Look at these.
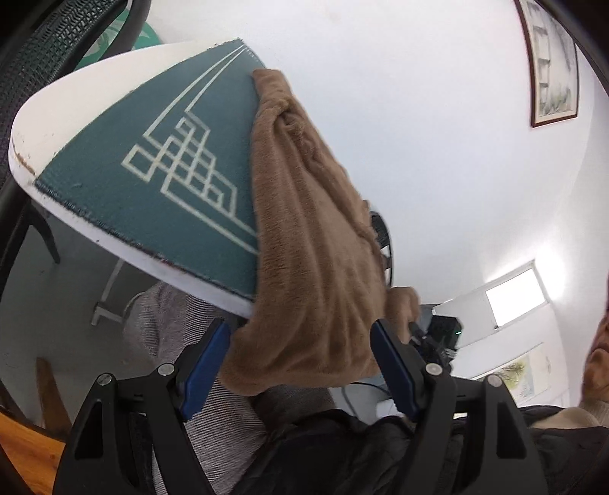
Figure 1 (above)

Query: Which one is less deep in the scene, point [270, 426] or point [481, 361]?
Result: point [270, 426]
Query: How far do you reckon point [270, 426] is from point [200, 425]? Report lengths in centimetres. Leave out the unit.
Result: 13.2
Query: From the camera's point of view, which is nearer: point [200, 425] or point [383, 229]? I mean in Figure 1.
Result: point [200, 425]
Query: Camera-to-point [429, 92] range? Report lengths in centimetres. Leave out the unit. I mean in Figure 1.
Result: 60.7
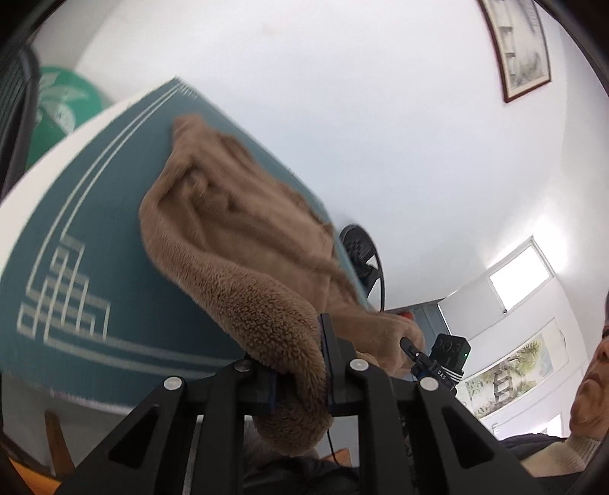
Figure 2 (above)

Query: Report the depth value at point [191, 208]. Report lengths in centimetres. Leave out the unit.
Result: 24.5
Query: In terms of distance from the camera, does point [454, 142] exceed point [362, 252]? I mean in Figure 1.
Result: yes
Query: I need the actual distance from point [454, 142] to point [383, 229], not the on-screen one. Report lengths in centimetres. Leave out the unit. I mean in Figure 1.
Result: 60.1
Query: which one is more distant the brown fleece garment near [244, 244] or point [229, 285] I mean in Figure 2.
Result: brown fleece garment near [244, 244]
